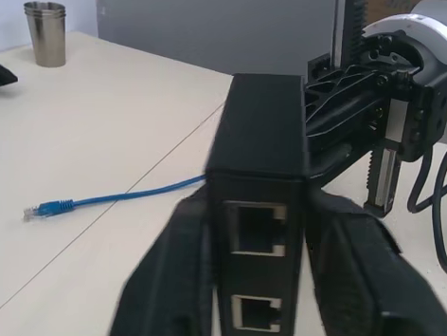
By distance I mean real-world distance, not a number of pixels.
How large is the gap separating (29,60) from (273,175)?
0.662 m

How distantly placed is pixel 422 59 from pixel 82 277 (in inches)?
10.42

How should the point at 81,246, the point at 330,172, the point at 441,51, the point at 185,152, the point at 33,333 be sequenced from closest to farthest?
the point at 330,172
the point at 441,51
the point at 33,333
the point at 81,246
the point at 185,152

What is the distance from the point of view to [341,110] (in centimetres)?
13.7

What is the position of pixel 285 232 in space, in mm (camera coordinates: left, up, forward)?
(-14, -14, 82)

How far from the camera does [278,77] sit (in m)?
0.117

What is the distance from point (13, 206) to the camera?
335 mm

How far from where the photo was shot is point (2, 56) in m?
0.617

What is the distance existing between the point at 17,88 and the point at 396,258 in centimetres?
58.1

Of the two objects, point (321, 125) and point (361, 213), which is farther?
point (321, 125)

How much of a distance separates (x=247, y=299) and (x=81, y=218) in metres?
0.276

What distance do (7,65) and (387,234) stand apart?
0.660 meters

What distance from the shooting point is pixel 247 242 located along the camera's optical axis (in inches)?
3.34

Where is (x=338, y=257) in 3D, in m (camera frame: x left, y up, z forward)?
(-0.022, -0.017, 0.070)

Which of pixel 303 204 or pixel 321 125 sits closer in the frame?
pixel 303 204

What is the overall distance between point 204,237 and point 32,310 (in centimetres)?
23.7

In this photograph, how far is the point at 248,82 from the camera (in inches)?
4.44

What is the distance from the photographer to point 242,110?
0.325 ft

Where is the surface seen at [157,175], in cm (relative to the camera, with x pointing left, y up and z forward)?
(7.1, -0.8, 40.5)

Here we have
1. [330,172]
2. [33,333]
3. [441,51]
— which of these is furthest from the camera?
[33,333]

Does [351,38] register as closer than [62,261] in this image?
Yes

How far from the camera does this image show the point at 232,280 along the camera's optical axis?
0.090 metres

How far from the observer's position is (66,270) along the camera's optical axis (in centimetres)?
28.8
